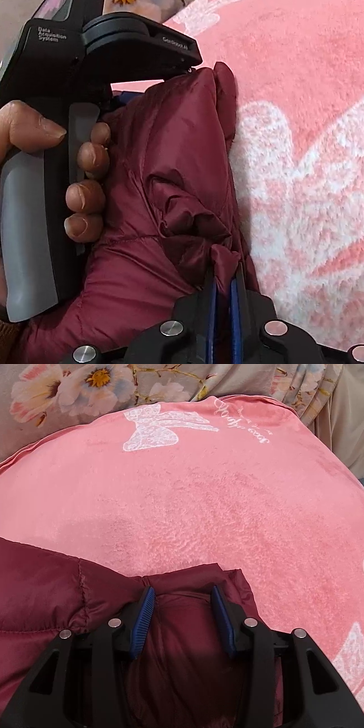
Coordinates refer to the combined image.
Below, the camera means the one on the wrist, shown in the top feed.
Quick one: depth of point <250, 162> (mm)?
160 millimeters.
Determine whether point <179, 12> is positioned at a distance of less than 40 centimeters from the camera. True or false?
False.
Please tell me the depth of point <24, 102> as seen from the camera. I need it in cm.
12.6 centimeters.
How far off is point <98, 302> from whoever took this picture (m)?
0.117 meters.
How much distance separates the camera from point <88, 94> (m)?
0.156 meters.
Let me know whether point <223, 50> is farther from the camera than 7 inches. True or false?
True.
